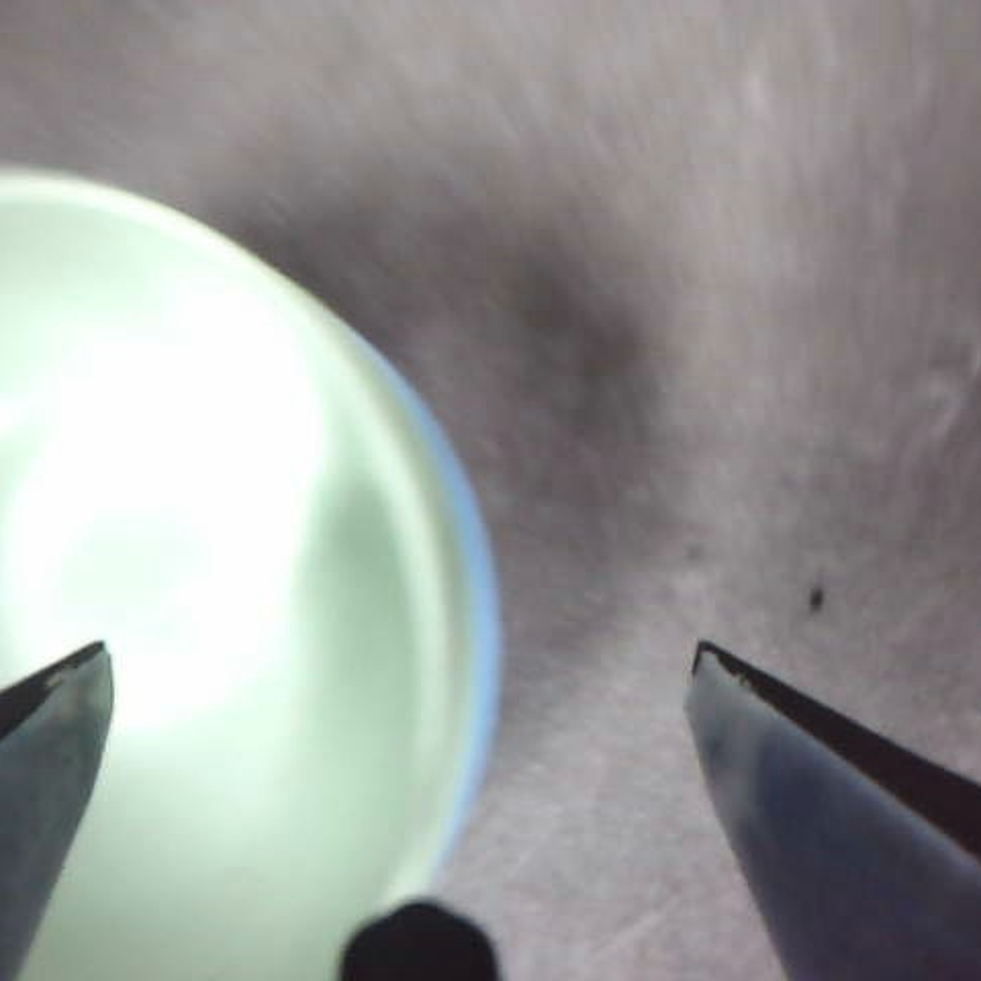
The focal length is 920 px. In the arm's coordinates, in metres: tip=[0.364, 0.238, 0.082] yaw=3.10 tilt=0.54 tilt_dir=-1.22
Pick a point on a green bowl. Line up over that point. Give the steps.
Green bowl: at (105, 493)
Spot straight below the gripper: (449, 652)
Error right in the image ≈ -0.080 m
Error up in the image ≈ 0.032 m
Image right, in the arm's axes = (cos(yaw), sin(yaw)) = (cos(3.10), sin(3.10)) = (-0.999, 0.042)
Image up, in the arm's axes = (-sin(yaw), cos(yaw)) = (-0.042, -0.999)
Move = error right * image right + error up * image up = -0.080 * (-0.999, 0.042) + 0.032 * (-0.042, -0.999) = (0.079, -0.035) m
New position = tip + move = (0.364, 0.238) + (0.079, -0.035) = (0.443, 0.203) m
Distance to move = sqrt(0.079^2 + (-0.035)^2) = 0.086 m
Lined up to begin with (within 0.02 m)? 0.086 >= 0.02, so no
